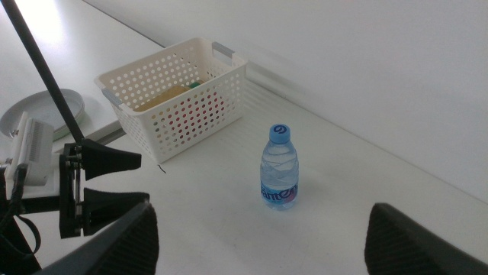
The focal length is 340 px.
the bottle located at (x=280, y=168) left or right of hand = right
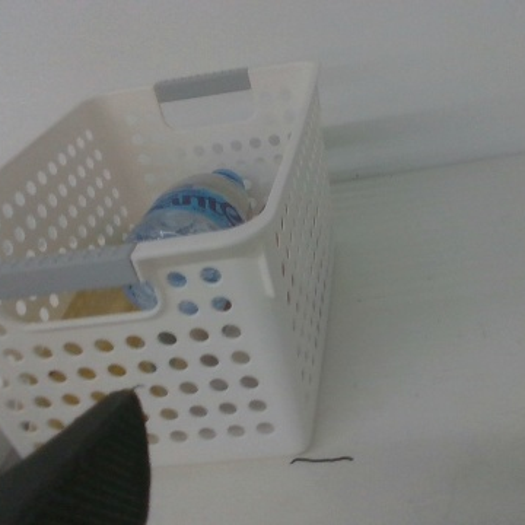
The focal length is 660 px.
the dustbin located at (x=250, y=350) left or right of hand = left
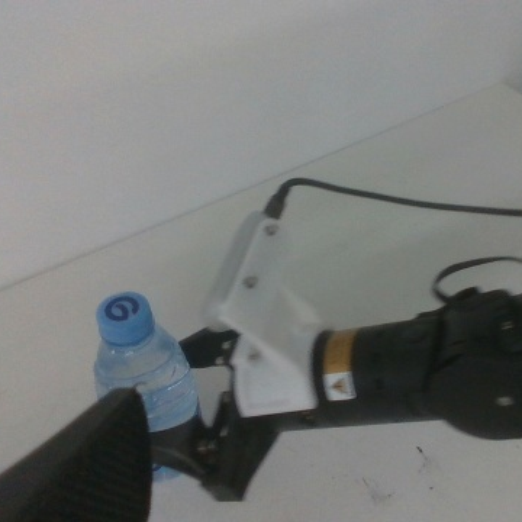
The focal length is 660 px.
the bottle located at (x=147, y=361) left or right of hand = left
